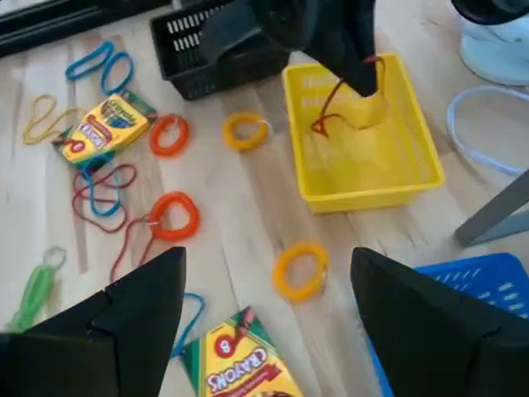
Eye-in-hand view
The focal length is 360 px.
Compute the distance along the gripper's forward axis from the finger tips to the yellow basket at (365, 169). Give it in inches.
9.8in
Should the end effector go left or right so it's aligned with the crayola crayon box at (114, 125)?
left
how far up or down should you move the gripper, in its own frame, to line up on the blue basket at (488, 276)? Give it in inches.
3.4in down
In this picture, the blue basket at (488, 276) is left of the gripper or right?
right
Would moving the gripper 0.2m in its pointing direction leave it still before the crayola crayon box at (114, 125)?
yes
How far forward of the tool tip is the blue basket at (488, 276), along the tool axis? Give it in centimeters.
12.6cm
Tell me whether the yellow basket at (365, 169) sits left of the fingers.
no
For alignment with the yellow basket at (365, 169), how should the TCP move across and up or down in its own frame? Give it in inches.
4.7in right, 1.6in down
